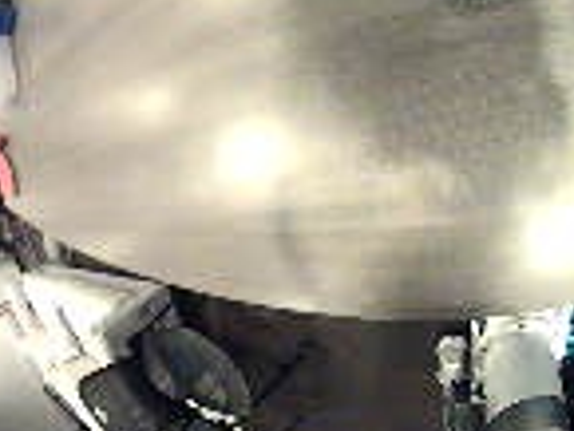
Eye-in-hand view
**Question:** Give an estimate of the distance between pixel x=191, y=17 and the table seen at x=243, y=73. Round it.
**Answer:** Around 0.09 m.

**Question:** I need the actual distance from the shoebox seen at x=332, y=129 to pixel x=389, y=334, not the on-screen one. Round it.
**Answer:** I can't find the shoebox in this picture.

